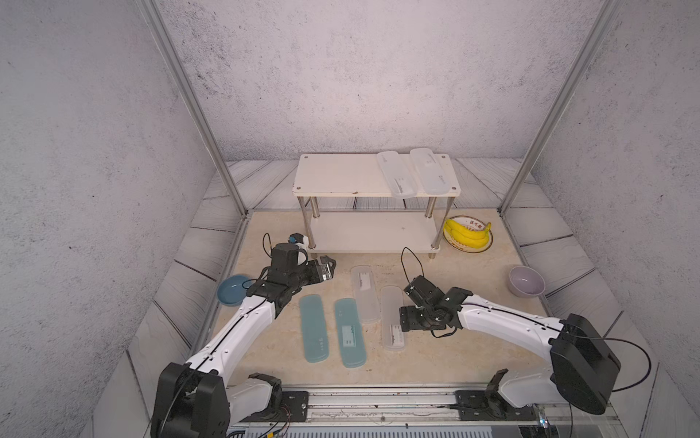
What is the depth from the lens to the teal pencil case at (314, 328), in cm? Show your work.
Edges: (310, 294), (318, 361)
Real span ≈ 22.3 cm
Apparent span = √((318 − 310)² + (361 − 294)²) = 67 px
Focal length ≈ 280 px
Depth = focal length × real span ÷ apparent span = 280 × 22.3 ÷ 67 = 93.2 cm
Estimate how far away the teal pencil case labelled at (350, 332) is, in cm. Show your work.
Edges: (345, 297), (355, 368)
Real span ≈ 22.8 cm
Apparent span = √((355 − 345)² + (368 − 297)²) = 72 px
Depth = focal length × real span ÷ apparent span = 280 × 22.8 ÷ 72 = 88.7 cm
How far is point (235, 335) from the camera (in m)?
0.486
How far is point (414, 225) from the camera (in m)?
1.101
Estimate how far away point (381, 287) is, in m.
0.980
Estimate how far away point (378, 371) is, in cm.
80.9
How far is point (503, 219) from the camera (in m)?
1.266
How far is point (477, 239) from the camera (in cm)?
106.1
